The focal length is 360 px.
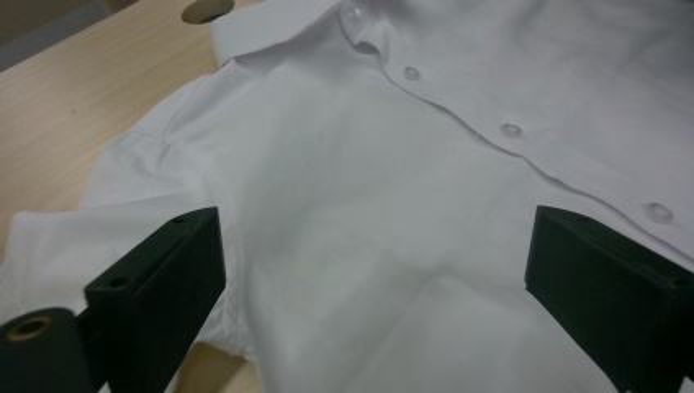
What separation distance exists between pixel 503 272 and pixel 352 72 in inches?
5.87

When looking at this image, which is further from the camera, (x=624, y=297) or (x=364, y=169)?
(x=364, y=169)

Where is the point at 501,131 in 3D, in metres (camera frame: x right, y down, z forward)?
(0.086, -0.036, 0.196)

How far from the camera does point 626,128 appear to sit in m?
0.19

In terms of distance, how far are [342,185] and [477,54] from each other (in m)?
0.14

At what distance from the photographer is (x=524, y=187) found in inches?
6.85

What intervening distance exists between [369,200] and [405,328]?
6.4 centimetres

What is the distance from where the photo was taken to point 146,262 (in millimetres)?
68

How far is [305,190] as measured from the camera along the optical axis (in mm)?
189

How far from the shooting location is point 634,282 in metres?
0.07

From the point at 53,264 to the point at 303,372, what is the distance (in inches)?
4.82

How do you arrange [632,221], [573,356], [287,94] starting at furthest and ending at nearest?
[287,94]
[632,221]
[573,356]

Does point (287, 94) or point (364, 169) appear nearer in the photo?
point (364, 169)

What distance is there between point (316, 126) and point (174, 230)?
0.14m

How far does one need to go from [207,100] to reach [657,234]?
0.24 meters

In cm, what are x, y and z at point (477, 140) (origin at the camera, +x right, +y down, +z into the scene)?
(7.1, -3.1, 19.4)

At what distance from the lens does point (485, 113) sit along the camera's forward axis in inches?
8.07

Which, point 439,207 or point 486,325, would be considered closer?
point 486,325

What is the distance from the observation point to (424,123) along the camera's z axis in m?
0.21

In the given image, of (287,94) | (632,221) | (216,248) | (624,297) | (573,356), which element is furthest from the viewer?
(287,94)

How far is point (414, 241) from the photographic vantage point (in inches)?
6.48

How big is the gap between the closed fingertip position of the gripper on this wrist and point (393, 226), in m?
0.06

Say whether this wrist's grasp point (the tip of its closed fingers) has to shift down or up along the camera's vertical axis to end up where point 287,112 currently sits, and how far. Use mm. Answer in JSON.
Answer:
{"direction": "up", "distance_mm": 57}

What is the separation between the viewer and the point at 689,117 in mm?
187

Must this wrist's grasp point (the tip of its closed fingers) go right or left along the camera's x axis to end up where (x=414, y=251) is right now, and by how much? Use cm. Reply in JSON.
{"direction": "right", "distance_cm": 2.1}

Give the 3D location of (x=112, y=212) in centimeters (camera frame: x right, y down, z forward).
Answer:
(-10.9, 0.7, 16.4)

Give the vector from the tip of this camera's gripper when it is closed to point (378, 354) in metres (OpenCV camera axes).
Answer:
(0.003, 0.054, 0.025)
